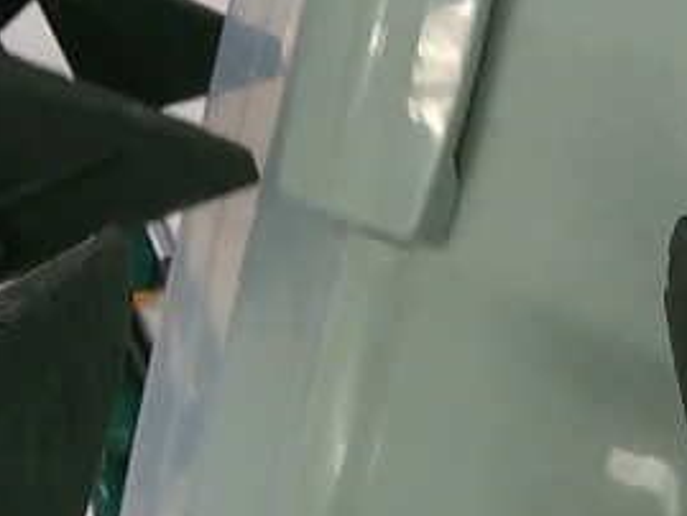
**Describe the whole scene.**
This is a close-up of a smooth, shiny pale green surface with a raised piece near the top and a translucent strip along its left edge. Dark gripper parts show at the left and right edges of the view. Behind them on the left are small glimpses of white, teal and orange.

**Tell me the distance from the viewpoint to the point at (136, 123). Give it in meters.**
0.27m

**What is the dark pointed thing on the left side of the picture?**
Probably a gripper finger

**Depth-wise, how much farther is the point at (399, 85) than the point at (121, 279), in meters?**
0.08m

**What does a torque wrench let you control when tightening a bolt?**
How tightly it is turned

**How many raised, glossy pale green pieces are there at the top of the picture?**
One

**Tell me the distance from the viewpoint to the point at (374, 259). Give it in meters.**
0.24m

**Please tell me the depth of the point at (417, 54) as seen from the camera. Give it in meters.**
0.23m

